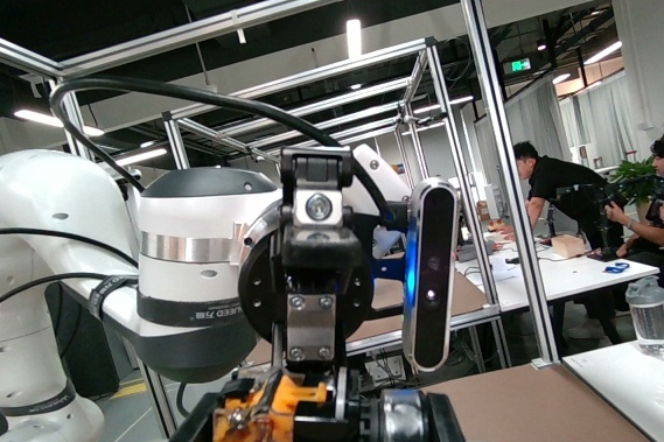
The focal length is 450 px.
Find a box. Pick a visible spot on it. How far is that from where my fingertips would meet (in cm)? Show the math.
Where the fingertips would meet: at (328, 414), depth ~ 16.4 cm
Box: at (567, 245), depth ~ 265.1 cm
Ahead = object depth - fingertip depth = 265.1 - 16.4 = 248.7 cm
Right of the fingertips ~ 124.2 cm
Down from the fingertips ~ -8.9 cm
Total distance = sqrt(ahead**2 + right**2 + down**2) = sqrt(248.7**2 + 124.2**2 + (-8.9)**2) = 278.1 cm
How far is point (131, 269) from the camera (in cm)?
46.1
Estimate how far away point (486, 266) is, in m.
2.018
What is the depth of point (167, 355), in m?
0.314
